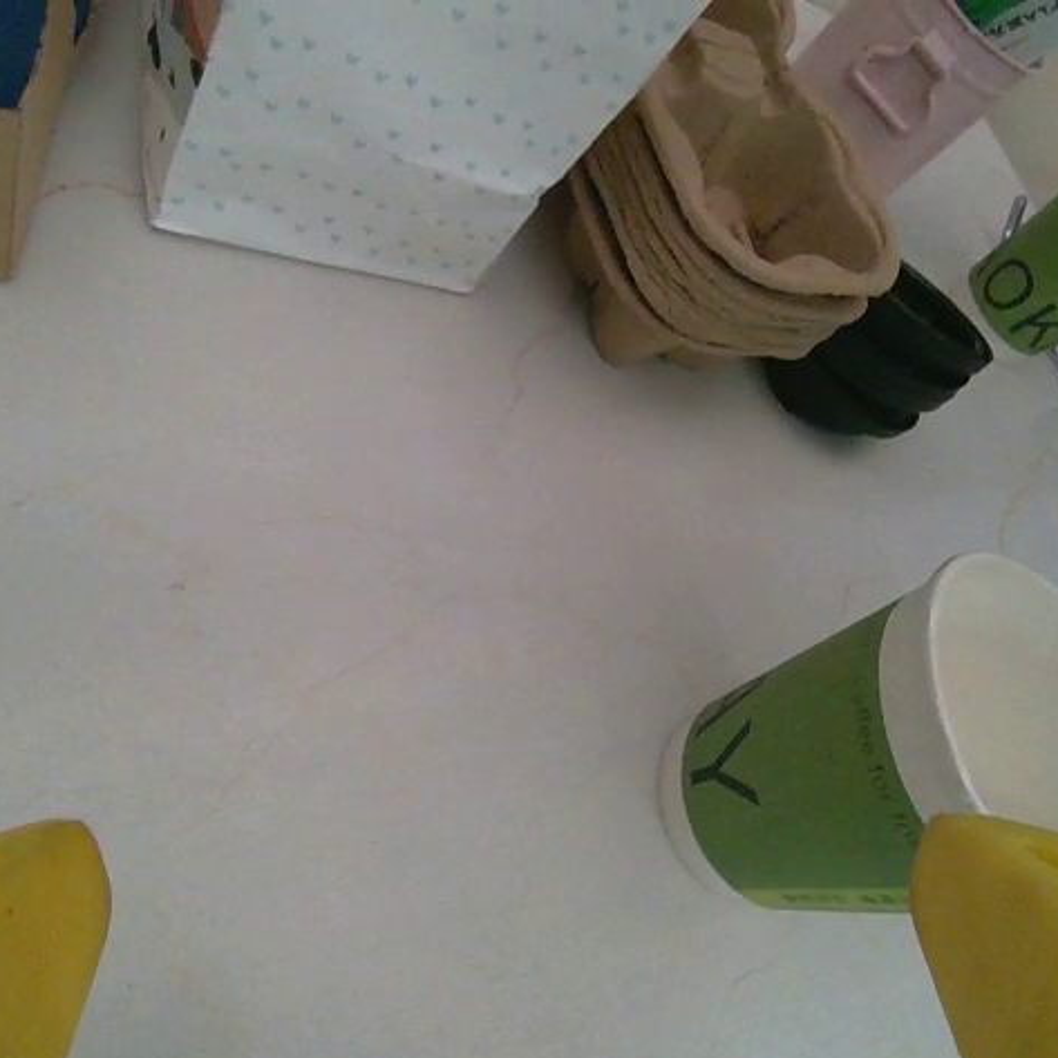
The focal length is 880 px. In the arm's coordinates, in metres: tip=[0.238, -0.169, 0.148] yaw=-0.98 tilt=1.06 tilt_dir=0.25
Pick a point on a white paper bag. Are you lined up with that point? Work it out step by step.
White paper bag: pixel (370, 135)
Where the gripper would land, going straight down: (200, 953)
Offset right in the picture ≈ -0.001 m
Offset up in the picture ≈ 0.205 m
Picture right, in the arm's axes = (cos(yaw), sin(yaw)) = (cos(-0.98), sin(-0.98)) = (0.557, -0.830)
Picture up, in the arm's axes = (-sin(yaw), cos(yaw)) = (0.830, 0.557)
Move = offset right * picture right + offset up * picture up = -0.001 * (0.557, -0.830) + 0.205 * (0.830, 0.557) = (0.170, 0.115) m
Target = tip + move = (0.238, -0.169) + (0.170, 0.115) = (0.408, -0.054) m
Distance to move = sqrt(0.170^2 + 0.115^2) = 0.205 m
Lined up (within 0.02 m)? 0.205 >= 0.02, so no
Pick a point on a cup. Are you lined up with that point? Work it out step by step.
Cup: pixel (976, 694)
Where the gripper would land, going straight down: (200, 953)
Offset right in the picture ≈ 0.147 m
Offset up in the picture ≈ 0.053 m
Picture right, in the arm's axes = (cos(yaw), sin(yaw)) = (cos(-0.98), sin(-0.98)) = (0.557, -0.830)
Picture up, in the arm's axes = (-sin(yaw), cos(yaw)) = (0.830, 0.557)
Move = offset right * picture right + offset up * picture up = 0.147 * (0.557, -0.830) + 0.053 * (0.830, 0.557) = (0.126, -0.092) m
Target = tip + move = (0.238, -0.169) + (0.126, -0.092) = (0.364, -0.261) m
Distance to move = sqrt(0.126^2 + (-0.092)^2) = 0.156 m
Lined up (within 0.02 m)? 0.156 >= 0.02, so no
